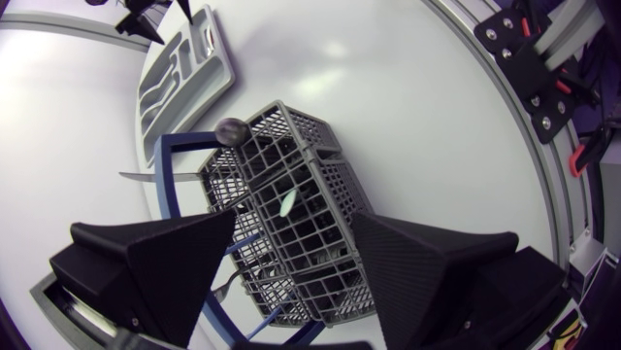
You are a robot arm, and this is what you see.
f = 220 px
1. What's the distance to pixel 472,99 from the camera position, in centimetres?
23.2cm
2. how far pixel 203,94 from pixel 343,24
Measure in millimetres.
349mm
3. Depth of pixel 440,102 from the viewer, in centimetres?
25.6cm
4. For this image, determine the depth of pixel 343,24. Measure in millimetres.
322mm
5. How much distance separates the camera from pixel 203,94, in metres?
0.471m
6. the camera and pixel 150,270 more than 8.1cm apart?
no
